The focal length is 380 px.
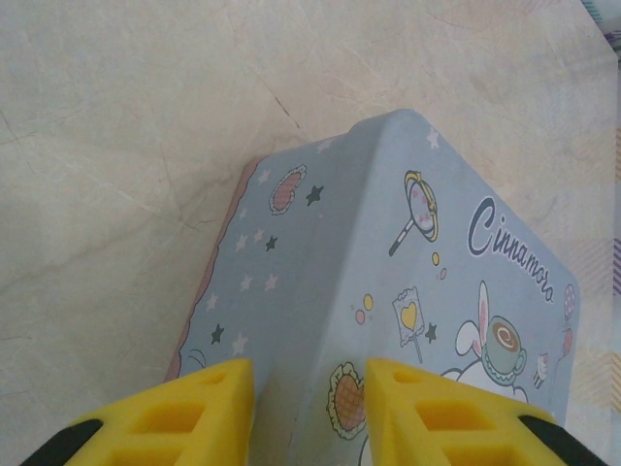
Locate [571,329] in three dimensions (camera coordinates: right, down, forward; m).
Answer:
(0.133, 0.047, 0.188)

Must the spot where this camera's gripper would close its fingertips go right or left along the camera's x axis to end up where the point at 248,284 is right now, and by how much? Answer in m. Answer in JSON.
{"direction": "left", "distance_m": 0.018}

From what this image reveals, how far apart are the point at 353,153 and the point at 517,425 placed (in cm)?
7.1

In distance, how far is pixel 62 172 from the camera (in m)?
0.116

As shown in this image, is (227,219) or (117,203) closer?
(117,203)

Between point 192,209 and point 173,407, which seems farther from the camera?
point 192,209

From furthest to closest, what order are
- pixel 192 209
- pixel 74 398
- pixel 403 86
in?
pixel 403 86
pixel 192 209
pixel 74 398

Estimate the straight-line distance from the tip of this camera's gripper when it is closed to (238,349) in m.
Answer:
0.025

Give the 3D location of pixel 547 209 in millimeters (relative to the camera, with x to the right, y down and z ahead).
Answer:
(241, -25, 375)

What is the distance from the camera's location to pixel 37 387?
0.368 feet

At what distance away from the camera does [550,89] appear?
0.381 m

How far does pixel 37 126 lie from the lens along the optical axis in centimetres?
11.2

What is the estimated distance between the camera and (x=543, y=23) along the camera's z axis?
0.370 metres

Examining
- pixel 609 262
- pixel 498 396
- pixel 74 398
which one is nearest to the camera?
pixel 498 396

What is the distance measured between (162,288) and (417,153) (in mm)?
97

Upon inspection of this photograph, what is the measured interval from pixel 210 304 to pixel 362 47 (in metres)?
0.157

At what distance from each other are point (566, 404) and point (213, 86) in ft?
0.717

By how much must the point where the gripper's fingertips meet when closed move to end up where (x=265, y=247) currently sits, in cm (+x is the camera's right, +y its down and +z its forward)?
(-1.3, -3.1, 2.7)

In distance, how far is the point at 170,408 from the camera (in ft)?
0.230

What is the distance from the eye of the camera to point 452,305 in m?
0.117

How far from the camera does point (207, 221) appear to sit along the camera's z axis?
0.147m

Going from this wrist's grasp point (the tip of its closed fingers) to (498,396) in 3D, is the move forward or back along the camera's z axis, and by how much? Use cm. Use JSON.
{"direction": "back", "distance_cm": 2.3}

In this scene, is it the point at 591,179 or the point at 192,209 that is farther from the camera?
the point at 591,179

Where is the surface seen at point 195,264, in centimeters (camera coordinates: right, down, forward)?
(-4.1, 1.1, 14.4)

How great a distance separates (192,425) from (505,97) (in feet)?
1.123

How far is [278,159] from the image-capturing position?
138mm

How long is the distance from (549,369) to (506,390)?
1.73 inches
